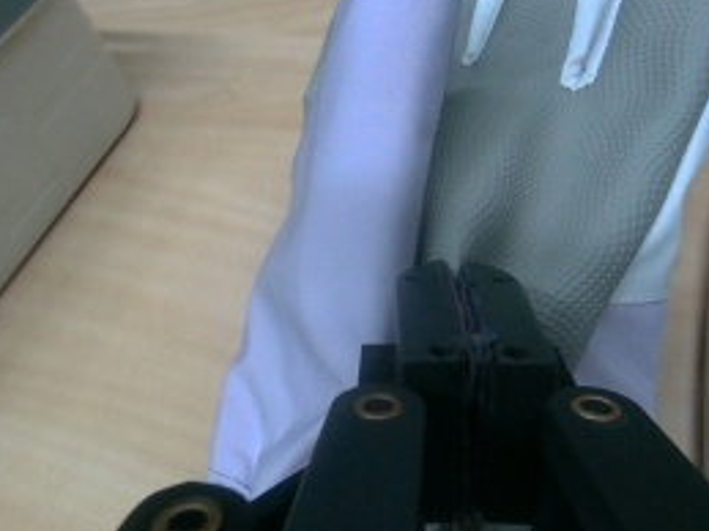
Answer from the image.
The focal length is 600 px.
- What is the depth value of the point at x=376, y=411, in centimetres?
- 7.3 cm
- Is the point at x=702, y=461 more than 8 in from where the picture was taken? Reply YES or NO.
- NO
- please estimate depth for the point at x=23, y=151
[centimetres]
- 25.9 cm
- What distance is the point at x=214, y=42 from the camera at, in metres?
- 0.337 m
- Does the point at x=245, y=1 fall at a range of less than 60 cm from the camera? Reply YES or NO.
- YES
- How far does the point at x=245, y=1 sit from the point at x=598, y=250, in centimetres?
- 30.6 cm
